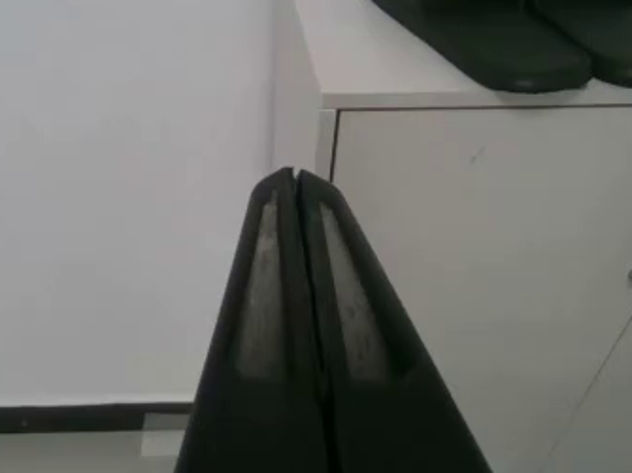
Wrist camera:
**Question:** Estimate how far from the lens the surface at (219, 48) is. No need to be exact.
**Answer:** 0.50 meters.

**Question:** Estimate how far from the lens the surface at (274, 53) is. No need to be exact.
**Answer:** 0.51 meters.

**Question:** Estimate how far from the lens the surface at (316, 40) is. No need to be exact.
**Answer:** 0.32 meters.

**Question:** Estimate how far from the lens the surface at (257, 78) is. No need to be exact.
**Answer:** 0.52 meters.

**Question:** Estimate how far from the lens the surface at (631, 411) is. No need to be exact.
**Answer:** 0.50 meters.

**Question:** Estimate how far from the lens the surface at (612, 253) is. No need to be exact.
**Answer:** 0.38 meters.

